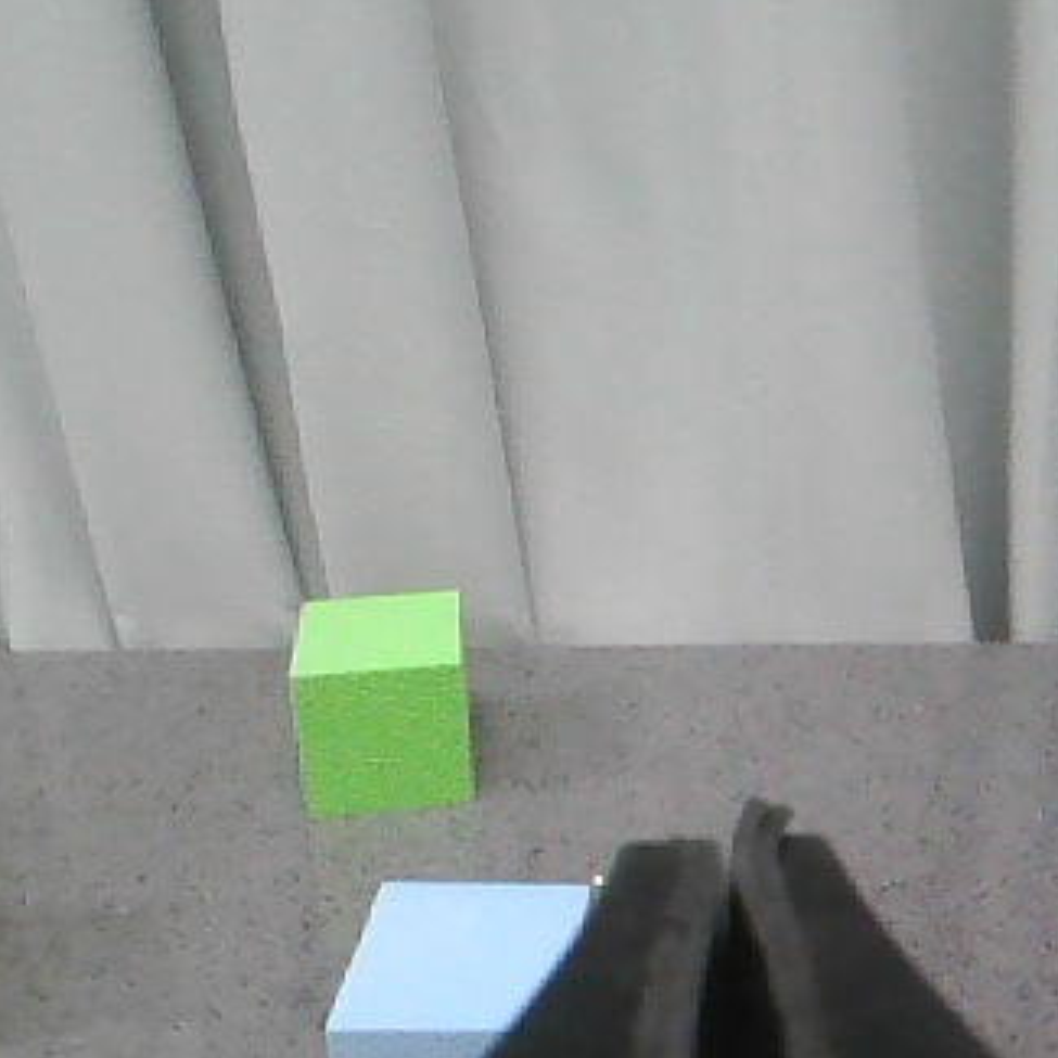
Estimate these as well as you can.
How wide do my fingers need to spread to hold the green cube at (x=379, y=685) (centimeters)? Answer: 6.1 centimeters
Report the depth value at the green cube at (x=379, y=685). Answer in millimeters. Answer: 571 millimeters
